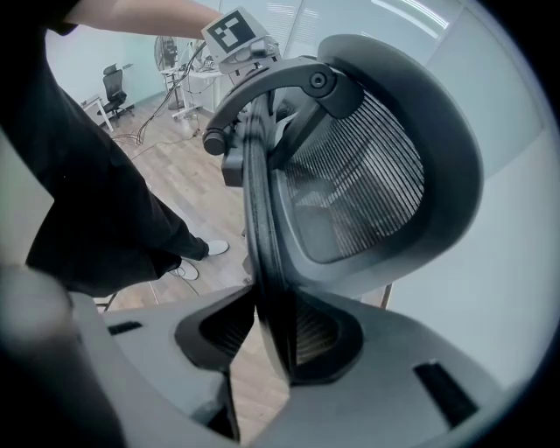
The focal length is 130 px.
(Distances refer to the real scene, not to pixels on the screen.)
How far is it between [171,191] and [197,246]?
786 millimetres

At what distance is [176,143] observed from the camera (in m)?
1.334

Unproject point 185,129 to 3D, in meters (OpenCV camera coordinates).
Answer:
(-1.359, -1.342, 1.449)

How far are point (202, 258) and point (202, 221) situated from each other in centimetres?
32.9

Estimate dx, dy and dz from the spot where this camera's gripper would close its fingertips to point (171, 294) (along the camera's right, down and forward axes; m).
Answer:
(-0.821, 0.512, 0.677)

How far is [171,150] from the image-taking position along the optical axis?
1.275 metres

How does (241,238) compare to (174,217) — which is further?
(241,238)

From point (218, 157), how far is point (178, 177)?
1.708ft

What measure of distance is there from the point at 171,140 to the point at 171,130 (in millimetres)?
273

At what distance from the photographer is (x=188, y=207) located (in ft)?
3.593

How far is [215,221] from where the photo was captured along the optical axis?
112.4cm

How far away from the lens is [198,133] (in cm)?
147.1

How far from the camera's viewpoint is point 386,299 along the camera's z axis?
4.261 feet

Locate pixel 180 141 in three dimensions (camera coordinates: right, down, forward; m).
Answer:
(-1.308, -1.081, 1.362)

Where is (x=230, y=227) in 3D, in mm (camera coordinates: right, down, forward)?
(-429, 54, 1142)

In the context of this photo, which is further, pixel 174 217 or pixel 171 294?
pixel 171 294

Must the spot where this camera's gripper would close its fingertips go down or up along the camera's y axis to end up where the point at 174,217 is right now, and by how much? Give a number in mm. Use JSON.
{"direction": "up", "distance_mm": 74}

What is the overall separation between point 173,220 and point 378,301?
2.212m

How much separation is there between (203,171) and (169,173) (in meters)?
0.394

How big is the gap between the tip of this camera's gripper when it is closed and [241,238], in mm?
1080

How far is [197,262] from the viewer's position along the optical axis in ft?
3.092

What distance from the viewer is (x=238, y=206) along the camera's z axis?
1248 millimetres

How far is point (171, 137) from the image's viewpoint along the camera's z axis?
135.0 centimetres
